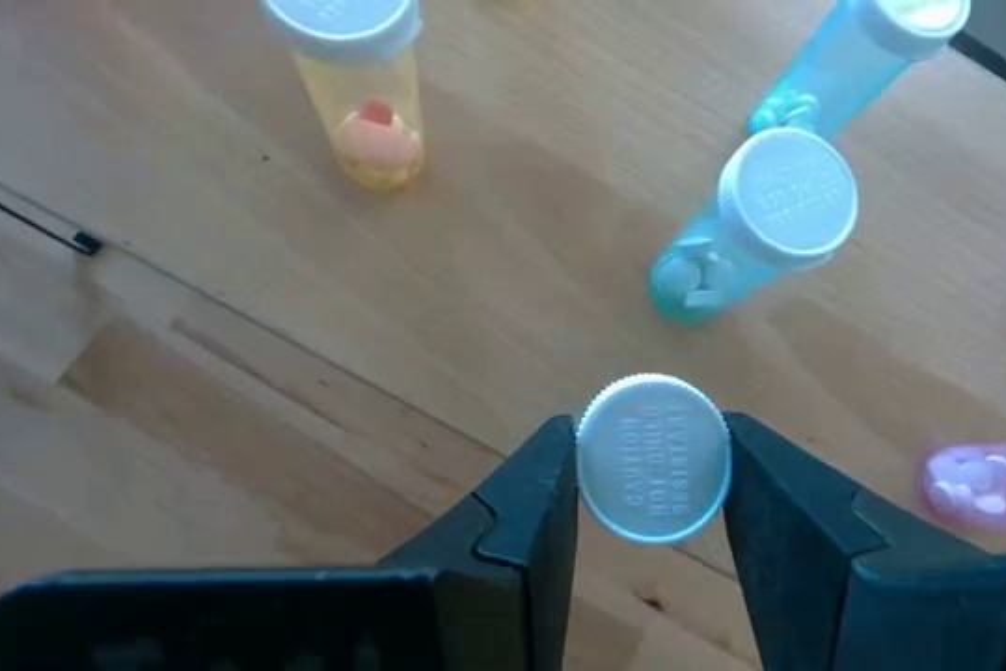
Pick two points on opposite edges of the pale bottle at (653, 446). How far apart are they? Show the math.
Physical span ≈ 2.7 cm
Edge pixels: (653, 373), (653, 545)
Span in the image = 545 - 373 = 172 px
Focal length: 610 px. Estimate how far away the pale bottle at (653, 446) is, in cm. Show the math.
Depth = focal length · physical span / span in the image = 610 · 2.7 / 172 = 9.6 cm
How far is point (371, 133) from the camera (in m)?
0.140
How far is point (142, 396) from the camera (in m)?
0.268
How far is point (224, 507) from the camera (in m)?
0.267
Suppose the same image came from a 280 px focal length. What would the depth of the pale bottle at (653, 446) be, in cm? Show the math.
Depth = focal length · physical span / span in the image = 280 · 2.7 / 172 = 4.4 cm
